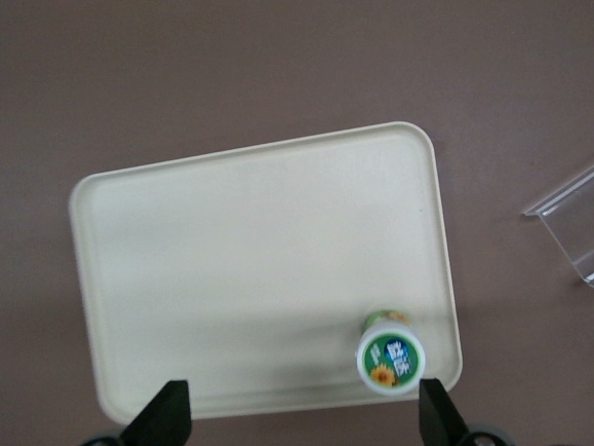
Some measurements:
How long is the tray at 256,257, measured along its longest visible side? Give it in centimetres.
37.7 centimetres
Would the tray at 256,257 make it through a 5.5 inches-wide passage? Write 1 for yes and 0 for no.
0
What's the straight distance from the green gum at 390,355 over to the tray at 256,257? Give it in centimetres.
16.3 centimetres
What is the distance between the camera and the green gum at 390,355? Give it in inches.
12.3 inches
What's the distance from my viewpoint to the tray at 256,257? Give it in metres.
0.392 metres
